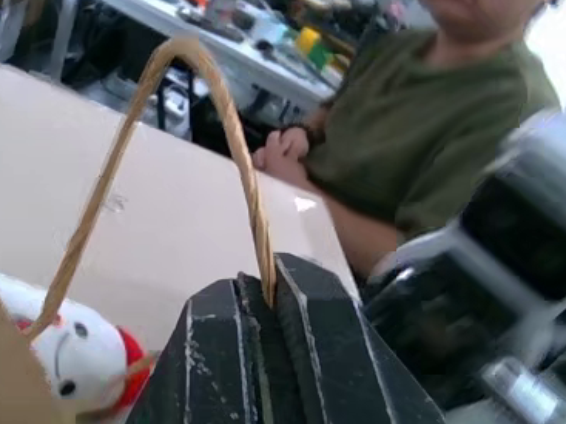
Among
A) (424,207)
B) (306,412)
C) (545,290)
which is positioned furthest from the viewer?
(424,207)

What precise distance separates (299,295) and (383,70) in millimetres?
997

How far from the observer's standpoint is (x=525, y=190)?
185mm

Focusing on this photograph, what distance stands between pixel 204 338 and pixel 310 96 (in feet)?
4.15

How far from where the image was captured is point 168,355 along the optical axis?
70mm

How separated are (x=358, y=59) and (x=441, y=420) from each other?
106.7 cm

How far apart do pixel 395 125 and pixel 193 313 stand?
3.044 ft

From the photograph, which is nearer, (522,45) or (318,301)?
(318,301)

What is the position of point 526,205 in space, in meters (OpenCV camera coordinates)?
(0.069, -0.001, 0.186)

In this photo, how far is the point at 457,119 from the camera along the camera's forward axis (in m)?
0.92

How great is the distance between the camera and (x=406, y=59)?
99.9 centimetres

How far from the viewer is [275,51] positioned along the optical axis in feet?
4.72

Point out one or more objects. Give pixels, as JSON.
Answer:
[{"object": "cord handle", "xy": [239, 147]}]

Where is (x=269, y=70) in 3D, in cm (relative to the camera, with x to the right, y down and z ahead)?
(-3.2, -29.5, 130.5)

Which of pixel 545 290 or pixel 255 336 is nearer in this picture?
pixel 255 336

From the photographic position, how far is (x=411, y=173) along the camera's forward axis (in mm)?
937

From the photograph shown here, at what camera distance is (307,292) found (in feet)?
0.26

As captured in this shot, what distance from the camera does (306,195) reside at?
2.447 feet
